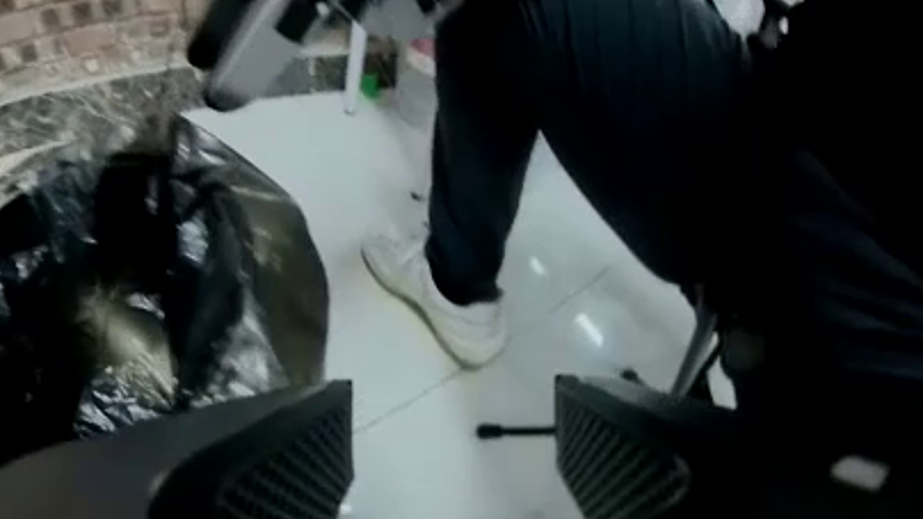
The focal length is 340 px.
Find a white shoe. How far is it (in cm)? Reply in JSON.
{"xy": [474, 332], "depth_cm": 43.8}
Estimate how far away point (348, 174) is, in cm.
69.9
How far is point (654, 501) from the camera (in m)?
0.044
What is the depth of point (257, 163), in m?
0.658
